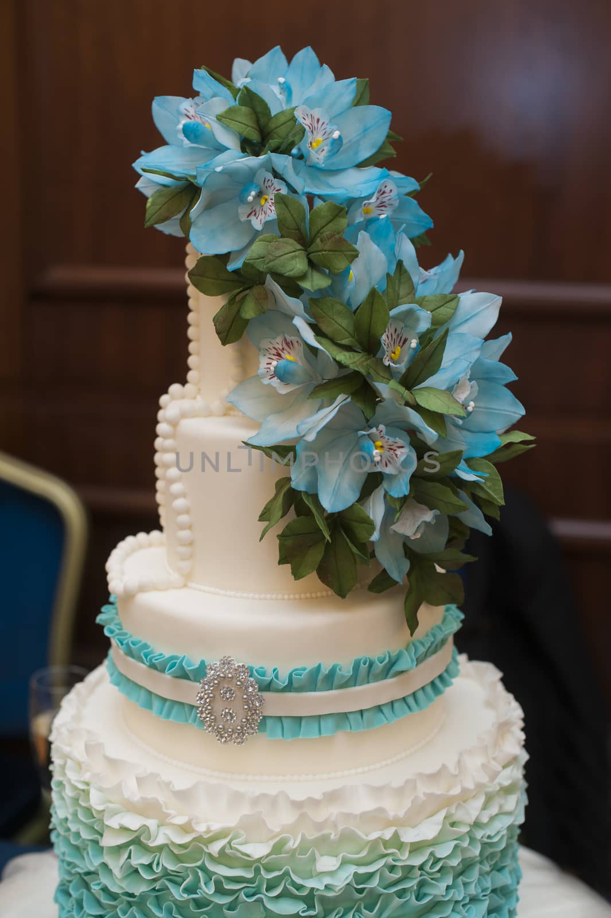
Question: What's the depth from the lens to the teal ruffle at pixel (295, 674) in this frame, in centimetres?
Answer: Approximately 82.3 cm

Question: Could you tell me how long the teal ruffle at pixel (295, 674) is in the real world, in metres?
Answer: Approximately 0.216 m

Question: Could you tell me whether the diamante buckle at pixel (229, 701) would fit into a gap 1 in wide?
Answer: No

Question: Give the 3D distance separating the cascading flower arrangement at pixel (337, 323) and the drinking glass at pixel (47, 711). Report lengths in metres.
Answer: Approximately 0.544 m

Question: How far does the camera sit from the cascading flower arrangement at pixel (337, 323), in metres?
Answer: Approximately 0.793 m

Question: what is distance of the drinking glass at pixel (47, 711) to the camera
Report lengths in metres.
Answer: Approximately 1.164 m

